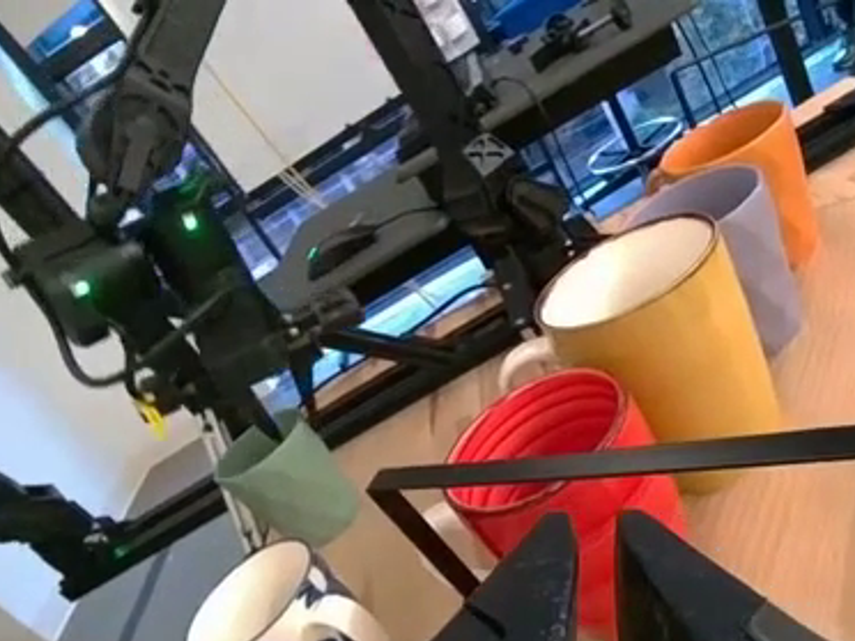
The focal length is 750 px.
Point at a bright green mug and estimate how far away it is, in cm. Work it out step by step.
Location: (286, 481)
Edge pixels: (244, 432), (332, 535)
Size in pixels = √((332 - 244)² + (535 - 432)²) = 135 px
True size ≈ 11.8 cm
Depth = focal length × true size / size in pixels = 750 × 11.8 / 135 = 65.6 cm
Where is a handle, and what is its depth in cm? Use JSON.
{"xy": [536, 354], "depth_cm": 36.7}
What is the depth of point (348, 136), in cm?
305.7
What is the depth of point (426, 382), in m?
0.766
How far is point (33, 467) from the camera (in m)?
3.084
